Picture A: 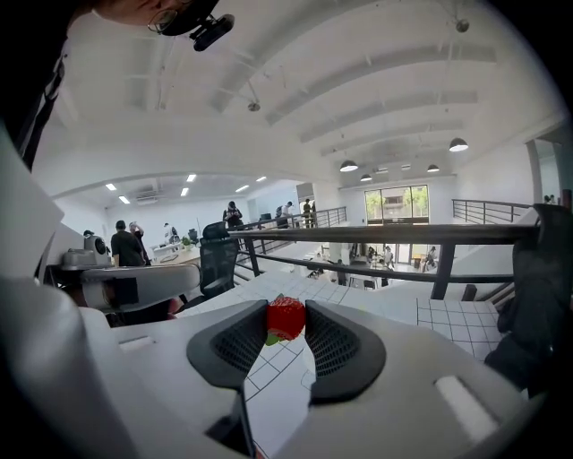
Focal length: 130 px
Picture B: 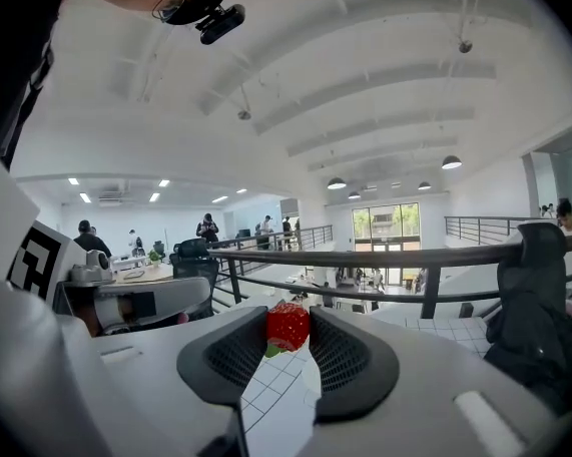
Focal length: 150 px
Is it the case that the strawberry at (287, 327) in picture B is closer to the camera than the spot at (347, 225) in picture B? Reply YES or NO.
YES
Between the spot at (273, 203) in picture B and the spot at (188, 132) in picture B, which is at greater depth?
the spot at (273, 203) in picture B
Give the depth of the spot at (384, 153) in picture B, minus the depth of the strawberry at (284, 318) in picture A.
392 centimetres
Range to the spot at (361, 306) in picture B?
~434 centimetres
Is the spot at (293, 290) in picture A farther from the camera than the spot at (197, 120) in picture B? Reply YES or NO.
NO
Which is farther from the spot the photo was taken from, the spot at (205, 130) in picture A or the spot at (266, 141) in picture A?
the spot at (266, 141) in picture A
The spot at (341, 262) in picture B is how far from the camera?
~72 centimetres
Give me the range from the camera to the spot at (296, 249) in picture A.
~398 centimetres
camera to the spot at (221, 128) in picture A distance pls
~237 centimetres
